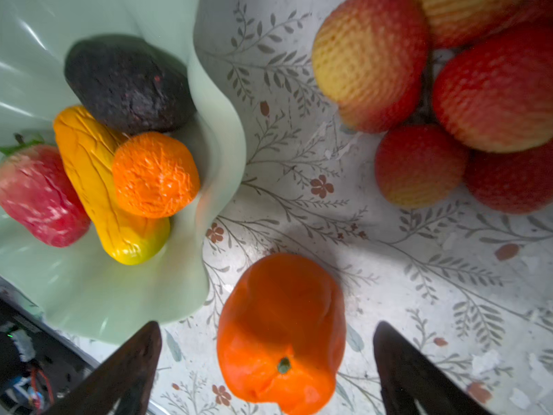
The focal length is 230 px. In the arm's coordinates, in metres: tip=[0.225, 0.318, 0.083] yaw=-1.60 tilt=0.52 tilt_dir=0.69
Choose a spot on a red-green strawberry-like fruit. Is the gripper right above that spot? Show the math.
Red-green strawberry-like fruit: pixel (506, 88)
Spot straight below the gripper: (277, 314)
Error right in the image ~ 0.076 m
Error up in the image ~ 0.084 m
Image right, in the arm's axes = (cos(yaw), sin(yaw)) = (cos(-1.60), sin(-1.60)) = (-0.029, -1.000)
Image up, in the arm's axes = (-sin(yaw), cos(yaw)) = (1.000, -0.029)
Move = error right * image right + error up * image up = 0.076 * (-0.029, -1.000) + 0.084 * (1.000, -0.029) = (0.082, -0.078) m
New position = tip + move = (0.225, 0.318) + (0.082, -0.078) = (0.307, 0.240) m
Length of the move = sqrt(0.082**2 + (-0.078)**2) = 0.113 m
Lined up (within 0.02 m)? 0.113 >= 0.02, so no
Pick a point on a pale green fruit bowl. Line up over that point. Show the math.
Pale green fruit bowl: pixel (99, 297)
Spot straight below the gripper: (277, 314)
Error right in the image ~ -0.141 m
Error up in the image ~ -0.022 m, ignoring height (the point only appears above the landing spot because of the viewpoint)
Image right, in the arm's axes = (cos(yaw), sin(yaw)) = (cos(-1.60), sin(-1.60)) = (-0.029, -1.000)
Image up, in the arm's axes = (-sin(yaw), cos(yaw)) = (1.000, -0.029)
Move = error right * image right + error up * image up = -0.141 * (-0.029, -1.000) + (-0.022) * (1.000, -0.029) = (-0.018, 0.142) m
New position = tip + move = (0.225, 0.318) + (-0.018, 0.142) = (0.207, 0.460) m
Length of the move = sqrt((-0.018)**2 + 0.142**2) = 0.143 m
Lined up already (within 0.02 m)? 0.143 >= 0.02, so no
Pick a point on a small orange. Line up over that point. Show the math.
Small orange: pixel (154, 169)
Spot straight below the gripper: (277, 314)
Error right in the image ~ -0.078 m
Error up in the image ~ 0.064 m
Image right, in the arm's axes = (cos(yaw), sin(yaw)) = (cos(-1.60), sin(-1.60)) = (-0.029, -1.000)
Image up, in the arm's axes = (-sin(yaw), cos(yaw)) = (1.000, -0.029)
Move = error right * image right + error up * image up = -0.078 * (-0.029, -1.000) + 0.064 * (1.000, -0.029) = (0.066, 0.076) m
New position = tip + move = (0.225, 0.318) + (0.066, 0.076) = (0.291, 0.394) m
Length of the move = sqrt(0.066**2 + 0.076**2) = 0.101 m
Lined up already (within 0.02 m)? 0.101 >= 0.02, so no
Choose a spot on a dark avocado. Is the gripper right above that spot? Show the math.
Dark avocado: pixel (129, 84)
Spot straight below the gripper: (277, 314)
Error right in the image ~ -0.089 m
Error up in the image ~ 0.109 m
Image right, in the arm's axes = (cos(yaw), sin(yaw)) = (cos(-1.60), sin(-1.60)) = (-0.029, -1.000)
Image up, in the arm's axes = (-sin(yaw), cos(yaw)) = (1.000, -0.029)
Move = error right * image right + error up * image up = -0.089 * (-0.029, -1.000) + 0.109 * (1.000, -0.029) = (0.112, 0.086) m
New position = tip + move = (0.225, 0.318) + (0.112, 0.086) = (0.337, 0.404) m
Length of the move = sqrt(0.112**2 + 0.086**2) = 0.141 m
Lined up (within 0.02 m)? 0.141 >= 0.02, so no
